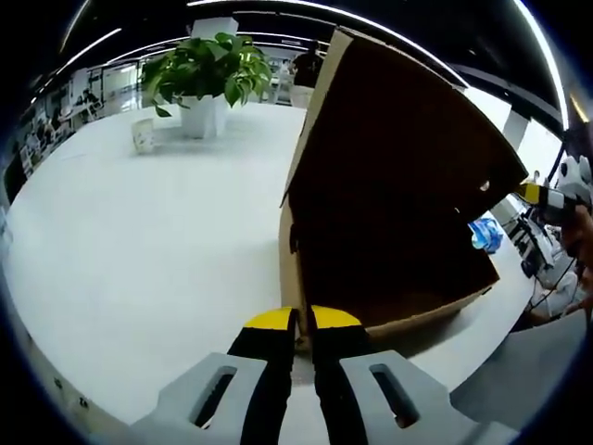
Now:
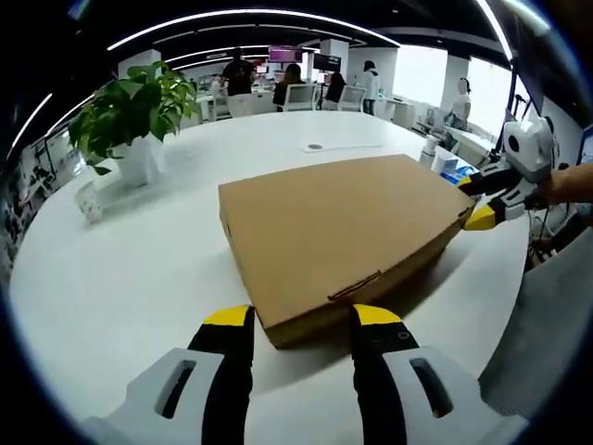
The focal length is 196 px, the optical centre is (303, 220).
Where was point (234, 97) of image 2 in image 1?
[299, 88]
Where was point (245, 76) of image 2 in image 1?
[315, 71]
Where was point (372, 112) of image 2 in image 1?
hidden
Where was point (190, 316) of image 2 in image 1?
[212, 255]
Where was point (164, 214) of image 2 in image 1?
[213, 169]
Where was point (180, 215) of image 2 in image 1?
[228, 174]
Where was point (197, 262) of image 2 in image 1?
[233, 216]
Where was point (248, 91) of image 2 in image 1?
[314, 86]
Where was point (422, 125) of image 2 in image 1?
hidden
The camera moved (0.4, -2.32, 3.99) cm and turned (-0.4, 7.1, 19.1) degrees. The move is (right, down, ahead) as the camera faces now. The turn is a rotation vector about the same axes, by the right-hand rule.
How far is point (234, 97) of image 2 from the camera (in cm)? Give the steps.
Same point in image 1: (299, 88)
Lens distortion: too large to triangulate
Depth by eye ≈ 222.7 cm
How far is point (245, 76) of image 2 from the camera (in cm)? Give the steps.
Same point in image 1: (315, 71)
Lens distortion: too large to triangulate
Depth by eye ≈ 206.8 cm
